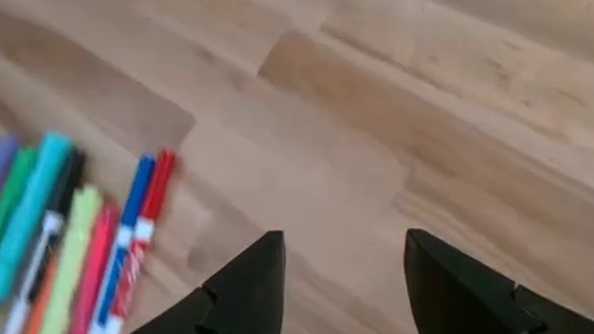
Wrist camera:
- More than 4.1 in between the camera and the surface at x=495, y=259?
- Yes.
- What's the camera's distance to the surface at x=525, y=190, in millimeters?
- 222 mm.
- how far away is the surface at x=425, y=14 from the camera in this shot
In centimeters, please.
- 26.2 cm.
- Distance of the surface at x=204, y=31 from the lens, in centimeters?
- 30.9 cm.
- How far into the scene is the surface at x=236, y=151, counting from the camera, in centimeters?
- 27.8 cm.
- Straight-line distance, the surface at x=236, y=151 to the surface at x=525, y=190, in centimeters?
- 16.8 cm.
